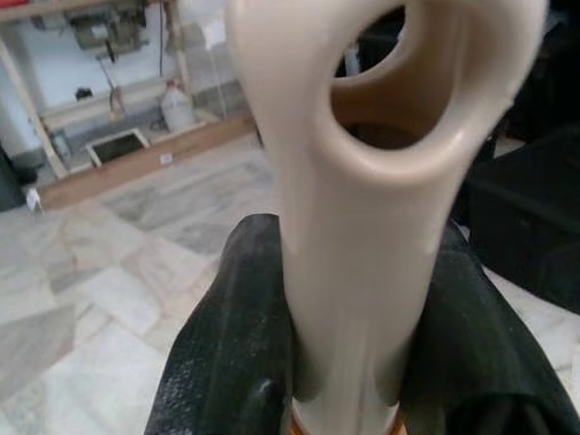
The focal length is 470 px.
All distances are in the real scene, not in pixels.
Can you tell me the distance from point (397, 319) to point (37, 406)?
4.137 ft

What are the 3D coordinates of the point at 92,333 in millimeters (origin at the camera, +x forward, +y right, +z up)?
(1267, -521, -305)

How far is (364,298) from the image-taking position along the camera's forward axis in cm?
6.1

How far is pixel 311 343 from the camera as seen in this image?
0.068 m

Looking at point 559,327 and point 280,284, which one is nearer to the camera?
point 280,284

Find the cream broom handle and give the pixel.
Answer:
(383,161)

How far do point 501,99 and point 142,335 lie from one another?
126.8cm

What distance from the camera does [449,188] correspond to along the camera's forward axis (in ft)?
0.223

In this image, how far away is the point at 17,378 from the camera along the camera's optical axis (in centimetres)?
118.1

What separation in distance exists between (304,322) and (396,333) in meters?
0.013

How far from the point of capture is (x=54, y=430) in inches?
40.93

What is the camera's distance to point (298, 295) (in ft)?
0.211

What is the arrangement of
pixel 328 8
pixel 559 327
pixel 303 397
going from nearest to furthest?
1. pixel 328 8
2. pixel 303 397
3. pixel 559 327

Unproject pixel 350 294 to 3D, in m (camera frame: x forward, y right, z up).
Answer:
(0.061, 0.008, -0.010)

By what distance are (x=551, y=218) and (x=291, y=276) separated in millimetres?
1047

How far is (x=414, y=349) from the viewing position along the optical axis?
0.239 ft

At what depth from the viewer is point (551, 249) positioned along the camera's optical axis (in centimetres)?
99.0

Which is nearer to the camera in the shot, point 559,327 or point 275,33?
point 275,33
